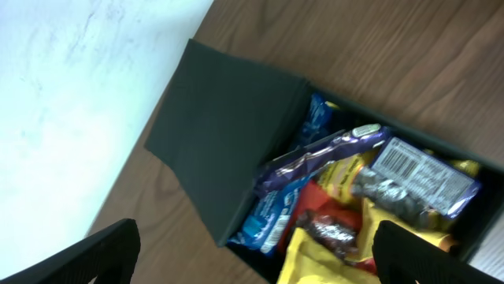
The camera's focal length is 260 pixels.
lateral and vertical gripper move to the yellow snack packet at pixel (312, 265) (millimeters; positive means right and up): (+55, -135)
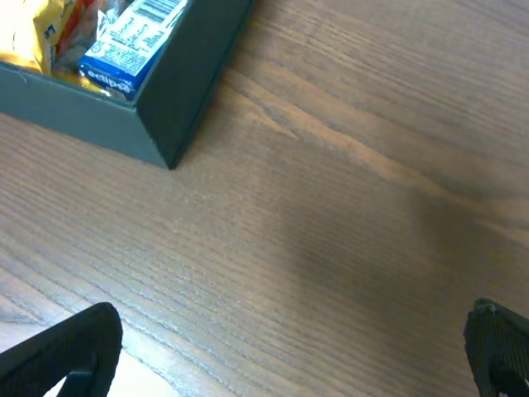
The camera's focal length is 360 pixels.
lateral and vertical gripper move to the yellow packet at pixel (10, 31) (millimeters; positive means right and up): (-149, +73)
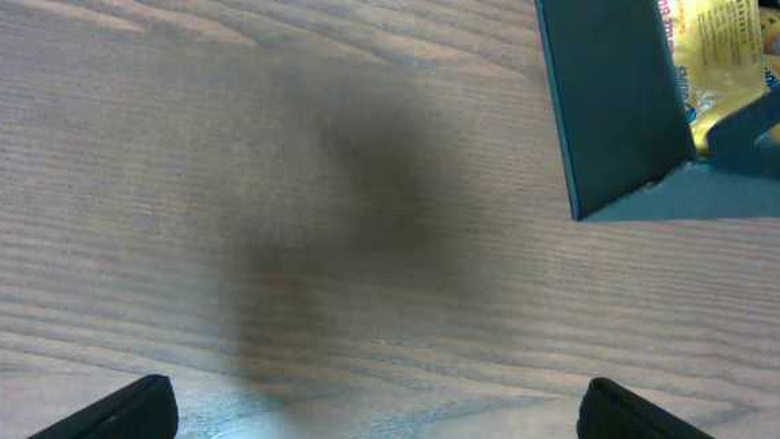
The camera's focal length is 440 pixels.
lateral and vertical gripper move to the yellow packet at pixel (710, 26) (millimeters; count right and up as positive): (+150, +74)
